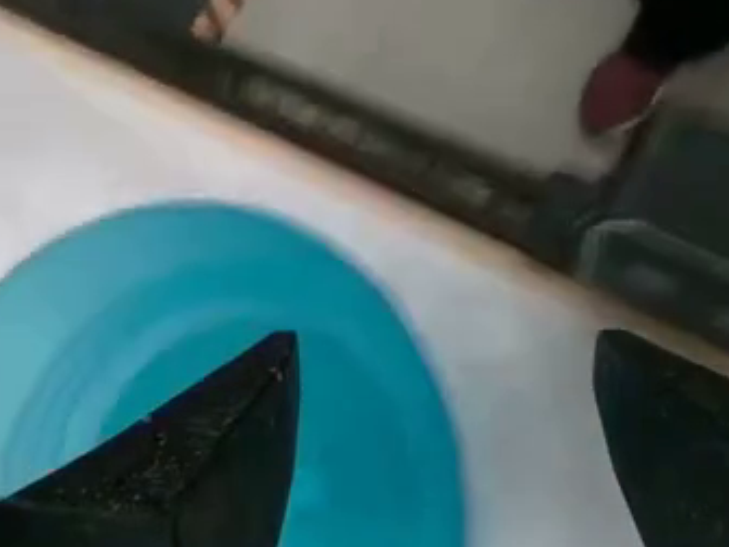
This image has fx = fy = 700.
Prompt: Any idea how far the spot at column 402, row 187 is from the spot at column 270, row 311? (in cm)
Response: 5.0 centimetres

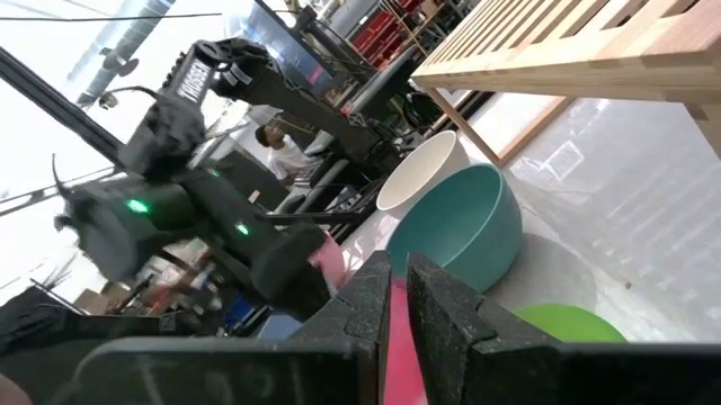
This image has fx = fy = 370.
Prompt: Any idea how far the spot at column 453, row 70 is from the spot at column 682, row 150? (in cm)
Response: 20.0 centimetres

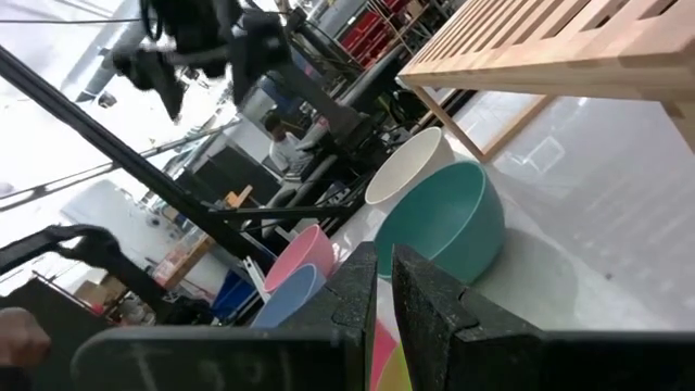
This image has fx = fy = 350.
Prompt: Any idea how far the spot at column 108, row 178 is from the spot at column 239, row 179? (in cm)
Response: 171.2 centimetres

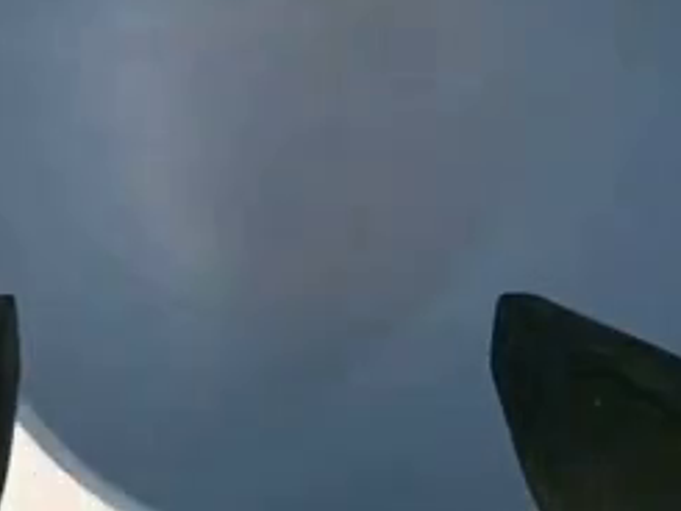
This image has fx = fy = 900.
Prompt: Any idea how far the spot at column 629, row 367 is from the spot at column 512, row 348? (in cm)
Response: 1.9 centimetres

